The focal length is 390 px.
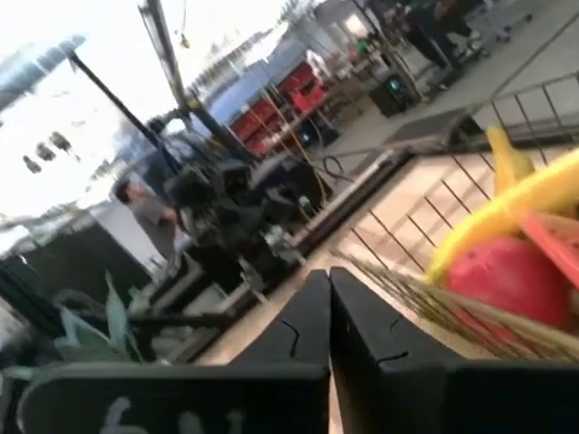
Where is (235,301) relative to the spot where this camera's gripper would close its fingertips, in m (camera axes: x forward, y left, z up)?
(0.754, 0.129, -0.170)

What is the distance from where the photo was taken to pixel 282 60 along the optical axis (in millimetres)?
5057

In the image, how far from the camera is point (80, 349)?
1.796 feet

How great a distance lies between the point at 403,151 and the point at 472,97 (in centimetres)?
362.2

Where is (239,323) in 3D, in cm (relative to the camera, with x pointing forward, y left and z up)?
(82.0, 10.7, -22.6)

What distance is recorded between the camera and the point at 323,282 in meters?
0.09

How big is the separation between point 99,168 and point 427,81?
4.12 meters

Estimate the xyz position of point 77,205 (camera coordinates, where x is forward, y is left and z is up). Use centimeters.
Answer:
(420.2, 232.6, 12.6)

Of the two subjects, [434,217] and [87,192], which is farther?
[87,192]

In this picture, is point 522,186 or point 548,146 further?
point 548,146

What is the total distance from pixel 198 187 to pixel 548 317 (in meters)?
0.48

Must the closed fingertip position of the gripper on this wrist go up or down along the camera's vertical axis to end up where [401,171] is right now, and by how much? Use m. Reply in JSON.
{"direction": "up", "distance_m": 0.120}

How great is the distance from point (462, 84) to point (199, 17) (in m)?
3.25

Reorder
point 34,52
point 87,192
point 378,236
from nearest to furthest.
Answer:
point 378,236
point 34,52
point 87,192

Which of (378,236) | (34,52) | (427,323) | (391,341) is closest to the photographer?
(391,341)

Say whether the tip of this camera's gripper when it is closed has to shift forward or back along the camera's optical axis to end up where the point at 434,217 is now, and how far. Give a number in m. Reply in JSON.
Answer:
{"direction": "forward", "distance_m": 0.414}

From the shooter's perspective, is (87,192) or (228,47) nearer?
(87,192)

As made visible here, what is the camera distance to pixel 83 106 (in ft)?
13.44

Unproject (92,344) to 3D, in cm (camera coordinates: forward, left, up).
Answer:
(56.5, 29.2, -18.8)

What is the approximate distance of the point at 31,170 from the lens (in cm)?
403.0

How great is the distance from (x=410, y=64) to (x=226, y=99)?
2.40 metres

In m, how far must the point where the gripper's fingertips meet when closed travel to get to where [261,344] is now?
0.05

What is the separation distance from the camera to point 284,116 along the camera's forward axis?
199.59 inches

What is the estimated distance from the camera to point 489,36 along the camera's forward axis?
4.91 metres

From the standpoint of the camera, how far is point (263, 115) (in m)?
5.02

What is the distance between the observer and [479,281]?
11.57 inches

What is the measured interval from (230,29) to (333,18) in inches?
53.38
